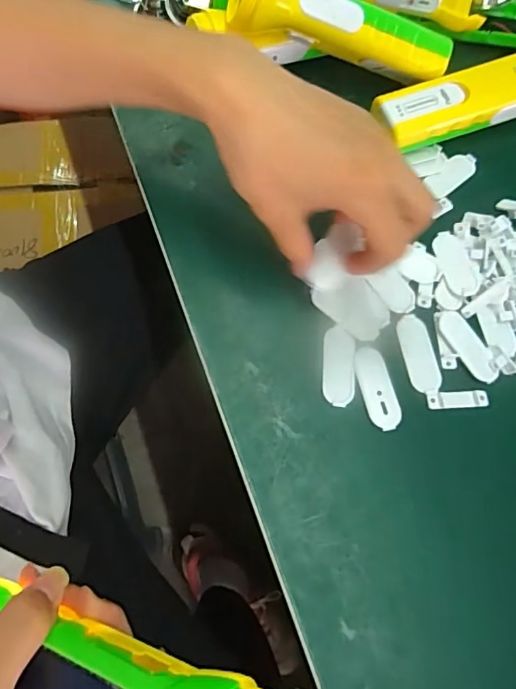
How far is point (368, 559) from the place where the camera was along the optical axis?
0.304 meters

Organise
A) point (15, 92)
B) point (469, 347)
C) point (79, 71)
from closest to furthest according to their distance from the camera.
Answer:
point (79, 71) → point (15, 92) → point (469, 347)

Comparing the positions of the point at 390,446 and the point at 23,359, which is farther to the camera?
the point at 23,359

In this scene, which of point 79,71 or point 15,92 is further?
point 15,92

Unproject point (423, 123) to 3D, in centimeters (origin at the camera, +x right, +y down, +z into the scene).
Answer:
(11.6, -15.7, 33.9)

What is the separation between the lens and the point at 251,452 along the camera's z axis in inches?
12.17

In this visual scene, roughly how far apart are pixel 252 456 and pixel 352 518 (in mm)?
65

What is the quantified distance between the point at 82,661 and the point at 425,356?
24.1 cm

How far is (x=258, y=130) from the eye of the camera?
0.745ft

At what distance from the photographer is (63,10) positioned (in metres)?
0.241

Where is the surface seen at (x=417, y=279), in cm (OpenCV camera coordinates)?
(10.6, -4.7, 34.1)

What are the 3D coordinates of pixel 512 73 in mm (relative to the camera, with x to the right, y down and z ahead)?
(183, -197, 346)

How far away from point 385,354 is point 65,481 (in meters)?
0.268

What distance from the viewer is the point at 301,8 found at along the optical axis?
29.9 cm

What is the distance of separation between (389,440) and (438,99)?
0.774 feet

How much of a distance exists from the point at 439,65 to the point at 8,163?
0.816 meters

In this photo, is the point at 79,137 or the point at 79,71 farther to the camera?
the point at 79,137

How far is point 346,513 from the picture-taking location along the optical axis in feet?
1.008

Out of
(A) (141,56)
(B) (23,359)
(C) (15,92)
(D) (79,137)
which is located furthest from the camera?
(D) (79,137)

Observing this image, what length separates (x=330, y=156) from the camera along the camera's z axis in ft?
0.748

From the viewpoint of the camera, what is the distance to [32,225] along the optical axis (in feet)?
2.805

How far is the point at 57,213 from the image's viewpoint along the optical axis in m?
0.853

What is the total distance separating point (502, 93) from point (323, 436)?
0.272 m
